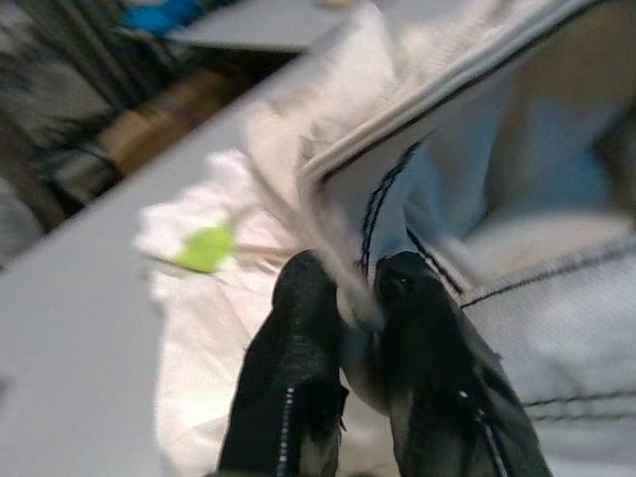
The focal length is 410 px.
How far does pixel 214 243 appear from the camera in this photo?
0.310 meters

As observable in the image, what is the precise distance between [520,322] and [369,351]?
0.031 metres

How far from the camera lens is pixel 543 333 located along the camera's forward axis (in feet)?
0.255

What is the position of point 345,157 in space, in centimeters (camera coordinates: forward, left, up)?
(6.0, -0.4, 1.2)

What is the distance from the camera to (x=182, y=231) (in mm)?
346

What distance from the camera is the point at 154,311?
0.327 meters

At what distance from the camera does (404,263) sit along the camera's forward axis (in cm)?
7.3

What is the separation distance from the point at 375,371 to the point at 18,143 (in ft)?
3.947

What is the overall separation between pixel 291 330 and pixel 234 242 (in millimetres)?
252

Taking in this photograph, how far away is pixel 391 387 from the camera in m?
0.068

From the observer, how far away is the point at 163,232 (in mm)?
363

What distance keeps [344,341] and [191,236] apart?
0.284 meters

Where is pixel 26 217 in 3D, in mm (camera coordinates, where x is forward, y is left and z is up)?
(983, 725, 56)

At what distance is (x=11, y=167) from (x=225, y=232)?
960 millimetres

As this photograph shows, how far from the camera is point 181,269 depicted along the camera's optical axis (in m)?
0.311

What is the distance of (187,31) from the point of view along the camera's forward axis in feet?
3.205

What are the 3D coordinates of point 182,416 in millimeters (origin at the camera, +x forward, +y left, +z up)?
(201, 70, -89)

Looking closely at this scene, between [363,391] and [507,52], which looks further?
[363,391]
